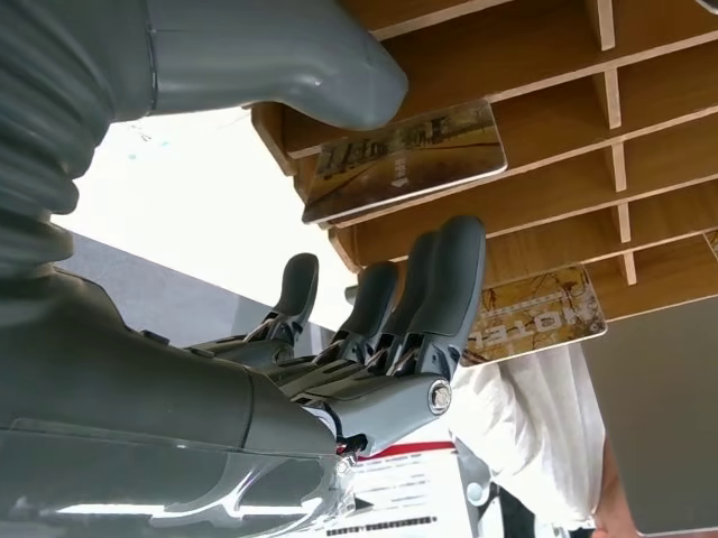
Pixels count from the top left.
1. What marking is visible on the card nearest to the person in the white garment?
The card bears the word "MOTEL" in pale capital letters.
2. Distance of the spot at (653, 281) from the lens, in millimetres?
191
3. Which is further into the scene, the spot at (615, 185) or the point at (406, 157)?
spot at (615, 185)
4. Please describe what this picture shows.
A grey robotic hand with several fingers is positioned before a wooden rack of compartments holding printed cards, while a person in a white garment is partly visible in the background.
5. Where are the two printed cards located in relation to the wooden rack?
In the rack's slots
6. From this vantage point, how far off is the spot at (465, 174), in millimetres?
116
